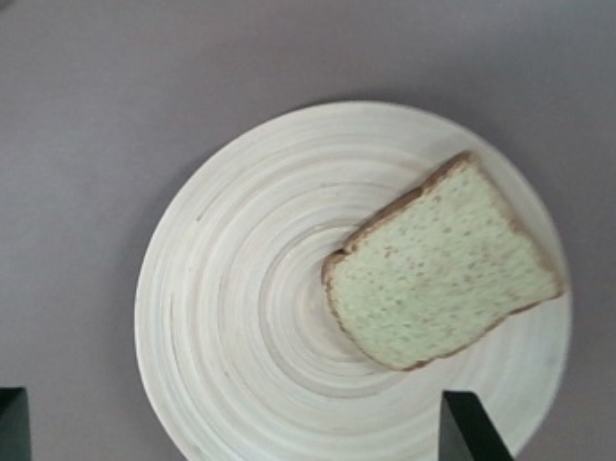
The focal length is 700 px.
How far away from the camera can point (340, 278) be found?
49.3 centimetres

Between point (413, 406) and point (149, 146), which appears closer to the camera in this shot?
point (149, 146)

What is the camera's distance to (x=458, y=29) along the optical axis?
503mm

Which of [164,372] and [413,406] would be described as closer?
[164,372]

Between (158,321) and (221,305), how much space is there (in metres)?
0.045

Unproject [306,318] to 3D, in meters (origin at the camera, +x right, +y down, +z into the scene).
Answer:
(-0.002, 0.063, 0.517)

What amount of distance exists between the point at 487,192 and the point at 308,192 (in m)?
0.122

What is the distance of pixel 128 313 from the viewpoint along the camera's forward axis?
51.2cm

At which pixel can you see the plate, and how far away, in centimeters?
(254, 357), 51.2 centimeters

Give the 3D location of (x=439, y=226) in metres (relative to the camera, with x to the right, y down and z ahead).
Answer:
(0.089, -0.003, 0.479)

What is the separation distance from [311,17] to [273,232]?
0.157 metres

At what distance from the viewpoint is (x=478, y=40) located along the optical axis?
50.6 centimetres

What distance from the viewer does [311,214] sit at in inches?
19.58

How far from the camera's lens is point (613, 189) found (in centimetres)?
53.6

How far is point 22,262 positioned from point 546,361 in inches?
15.01

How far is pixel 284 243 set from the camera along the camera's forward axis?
500mm

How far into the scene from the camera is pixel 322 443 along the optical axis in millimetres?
529
